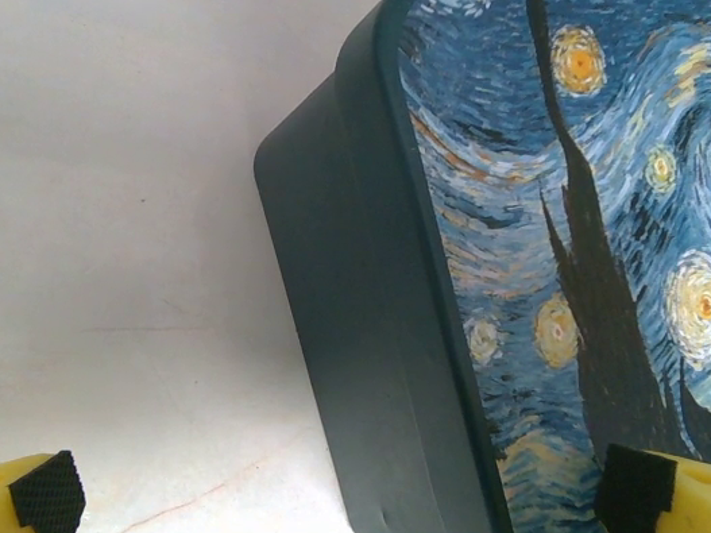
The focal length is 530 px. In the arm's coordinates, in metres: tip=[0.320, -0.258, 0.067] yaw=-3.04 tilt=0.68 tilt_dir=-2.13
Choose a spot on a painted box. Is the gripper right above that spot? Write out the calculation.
Painted box: at (510, 199)
Going straight down, the gripper lands at: (251, 426)
Error right in the picture ≈ 0.023 m
Error up in the picture ≈ 0.048 m
Picture right, in the arm's axes = (cos(yaw), sin(yaw)) = (cos(-3.04), sin(-3.04)) = (-0.995, -0.101)
Picture up, in the arm's axes = (-sin(yaw), cos(yaw)) = (0.101, -0.995)
Move = error right · picture right + error up · picture up = 0.023 · (-0.995, -0.101) + 0.048 · (0.101, -0.995) = (-0.018, -0.050) m
New position = tip + move = (0.320, -0.258) + (-0.018, -0.050) = (0.302, -0.308) m
Length of the move = √((-0.018)² + (-0.050)²) = 0.053 m
Lined up (within 0.02 m)? 0.053 ≥ 0.02, so no
